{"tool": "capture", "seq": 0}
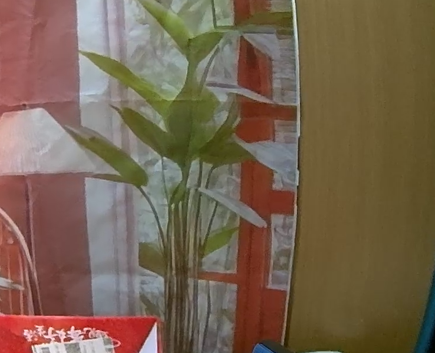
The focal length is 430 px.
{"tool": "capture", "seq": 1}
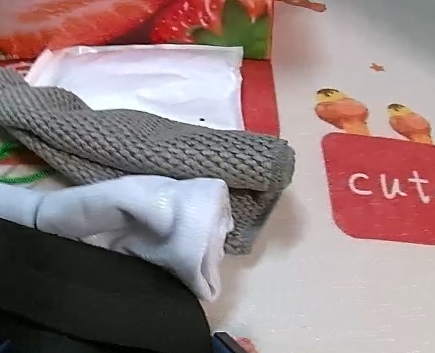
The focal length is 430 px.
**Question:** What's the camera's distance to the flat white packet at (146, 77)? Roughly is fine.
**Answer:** Close to 27 cm.

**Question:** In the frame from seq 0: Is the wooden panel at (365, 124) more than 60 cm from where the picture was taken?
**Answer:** Yes

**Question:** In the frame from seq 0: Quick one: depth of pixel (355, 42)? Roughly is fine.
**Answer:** 75 cm from the camera.

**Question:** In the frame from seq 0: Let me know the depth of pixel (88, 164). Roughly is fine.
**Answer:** Pixel (88, 164) sits about 78 cm away.

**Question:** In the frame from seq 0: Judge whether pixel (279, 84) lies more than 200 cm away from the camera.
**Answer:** No

